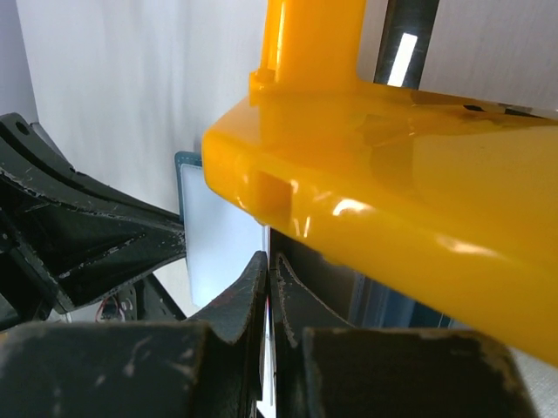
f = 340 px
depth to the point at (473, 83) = 9 centimeters.
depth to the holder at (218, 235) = 19 centimeters.
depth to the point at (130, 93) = 25 centimeters.
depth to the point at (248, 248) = 18 centimeters.
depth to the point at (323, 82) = 10 centimeters.
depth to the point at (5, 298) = 16 centimeters.
